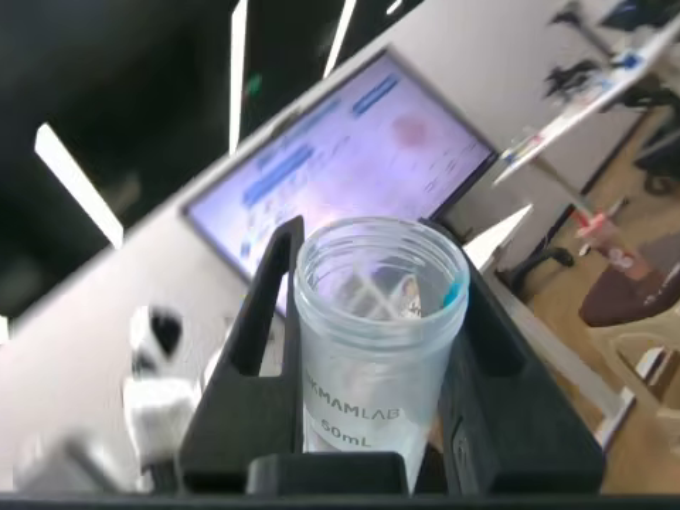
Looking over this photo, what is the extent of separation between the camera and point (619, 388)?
1664mm

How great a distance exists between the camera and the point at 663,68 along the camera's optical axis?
6.762 feet

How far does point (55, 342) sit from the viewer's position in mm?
2659

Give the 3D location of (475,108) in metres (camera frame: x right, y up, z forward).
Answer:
(1.016, 1.104, 3.473)

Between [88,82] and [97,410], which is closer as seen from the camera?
[97,410]

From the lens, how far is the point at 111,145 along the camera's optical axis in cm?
423.1

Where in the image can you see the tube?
(380, 354)

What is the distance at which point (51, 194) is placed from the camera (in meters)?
4.102

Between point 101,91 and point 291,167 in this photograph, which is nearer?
point 291,167

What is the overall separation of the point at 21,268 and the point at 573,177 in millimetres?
5171

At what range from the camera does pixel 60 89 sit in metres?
3.465

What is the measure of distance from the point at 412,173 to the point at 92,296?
217.7cm

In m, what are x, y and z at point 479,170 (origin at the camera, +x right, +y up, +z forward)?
(0.954, 0.577, 3.168)

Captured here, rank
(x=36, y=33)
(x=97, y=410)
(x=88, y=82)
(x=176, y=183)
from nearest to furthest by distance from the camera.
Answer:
1. (x=97, y=410)
2. (x=36, y=33)
3. (x=88, y=82)
4. (x=176, y=183)

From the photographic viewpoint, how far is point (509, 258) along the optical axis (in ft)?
11.424

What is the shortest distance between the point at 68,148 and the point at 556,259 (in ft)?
13.097

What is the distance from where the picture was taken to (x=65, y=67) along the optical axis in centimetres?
336.3

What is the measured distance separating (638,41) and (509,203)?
136.8 cm
